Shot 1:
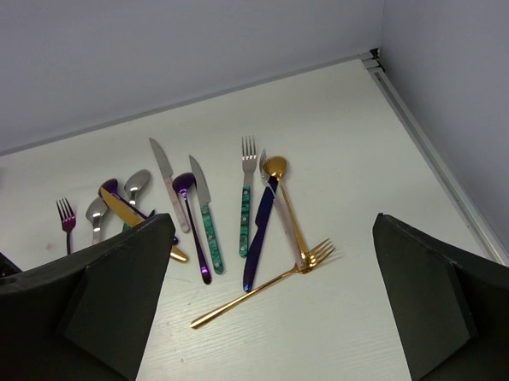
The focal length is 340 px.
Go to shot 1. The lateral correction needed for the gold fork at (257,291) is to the left.
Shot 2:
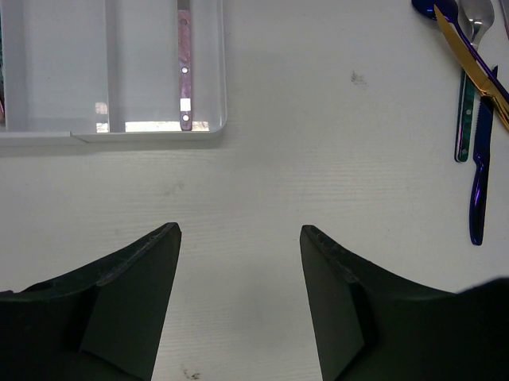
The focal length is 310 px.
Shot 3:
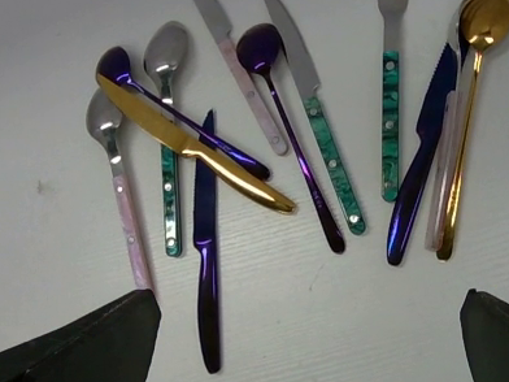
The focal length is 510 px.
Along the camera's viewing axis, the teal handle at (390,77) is 385mm out.
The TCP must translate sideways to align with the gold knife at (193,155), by 93mm left.
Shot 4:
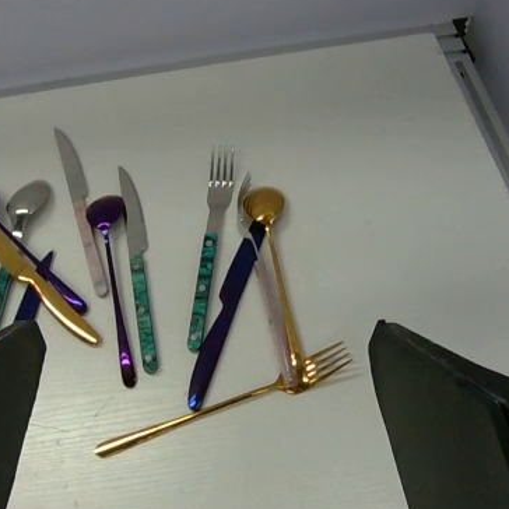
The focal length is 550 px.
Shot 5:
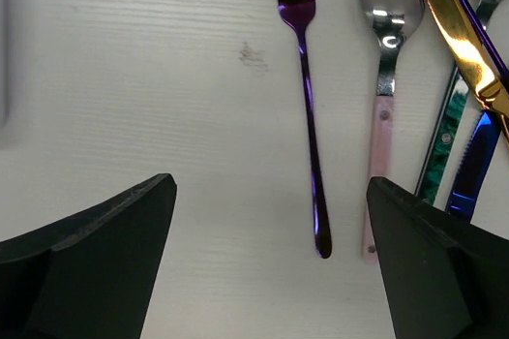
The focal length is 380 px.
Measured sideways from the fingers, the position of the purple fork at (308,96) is 20mm right.
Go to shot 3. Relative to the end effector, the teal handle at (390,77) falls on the right.
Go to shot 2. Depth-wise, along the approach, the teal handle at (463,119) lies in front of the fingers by 209mm.
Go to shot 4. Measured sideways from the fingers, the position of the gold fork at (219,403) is 13mm right.
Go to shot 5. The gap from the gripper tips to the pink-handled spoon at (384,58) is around 126mm.
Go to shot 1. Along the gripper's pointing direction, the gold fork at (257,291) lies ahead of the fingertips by 91mm.
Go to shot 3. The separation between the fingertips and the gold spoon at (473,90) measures 278mm.
